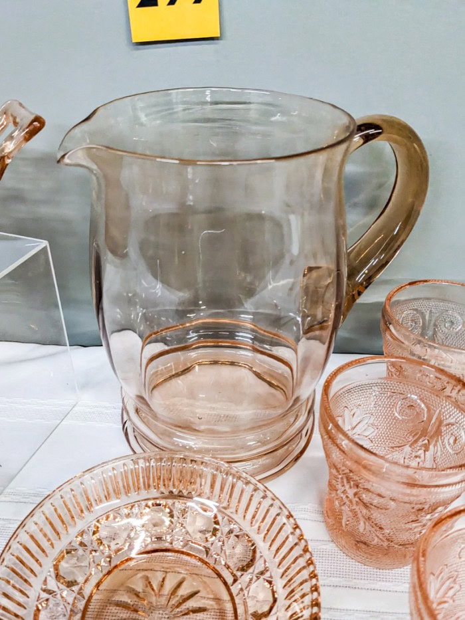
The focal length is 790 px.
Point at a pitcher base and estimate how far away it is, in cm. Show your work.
Pixel: (249, 463)
Endpoints: (124, 435), (306, 447)
Size in pixels = √((306 - 124)² + (447 - 435)²) = 182 px
Physical size ≈ 10.9 cm
Distance = focal length · physical size / size in pixels = 790 · 10.9 / 182 = 47.3 cm
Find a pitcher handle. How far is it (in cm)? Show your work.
Pixel: (395, 206)
Endpoints: (341, 320), (405, 123)
Size in pixels = √((405 - 341)² + (320 - 123)²) = 207 px
Physical size ≈ 12.3 cm
Distance = focal length · physical size / size in pixels = 790 · 12.3 / 207 = 46.9 cm
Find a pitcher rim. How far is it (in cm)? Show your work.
Pixel: (204, 161)
Endpoints: (63, 137), (355, 126)
Size in pixels = √((355 - 63)² + (137 - 126)²) = 292 px
Physical size ≈ 14.7 cm
Distance = focal length · physical size / size in pixels = 790 · 14.7 / 292 = 39.8 cm
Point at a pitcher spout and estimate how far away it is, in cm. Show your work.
Pixel: (77, 147)
Endpoints: (72, 165), (86, 119)
Size in pixels = √((86 - 72)² + (165 - 119)²) = 48 px
Physical size ≈ 2.5 cm
Distance = focal length · physical size / size in pixels = 790 · 2.5 / 48 = 41.1 cm
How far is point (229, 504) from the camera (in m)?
0.425
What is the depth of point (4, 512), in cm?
44.4
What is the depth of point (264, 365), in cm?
52.0
